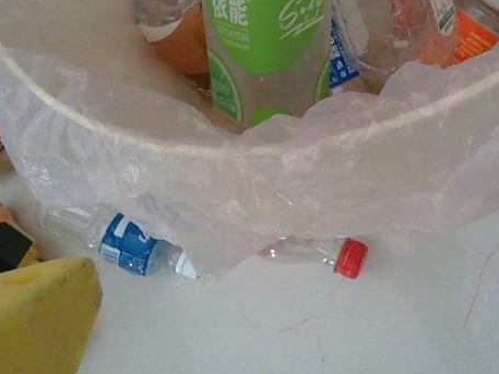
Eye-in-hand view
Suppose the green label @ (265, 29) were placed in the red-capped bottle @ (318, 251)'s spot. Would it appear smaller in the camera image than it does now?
yes
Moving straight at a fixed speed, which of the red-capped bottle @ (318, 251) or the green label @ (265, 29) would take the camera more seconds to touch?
the red-capped bottle
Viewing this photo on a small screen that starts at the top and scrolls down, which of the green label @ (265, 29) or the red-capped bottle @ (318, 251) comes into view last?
the red-capped bottle
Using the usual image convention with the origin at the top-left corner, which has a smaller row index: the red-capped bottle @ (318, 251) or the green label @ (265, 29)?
the green label
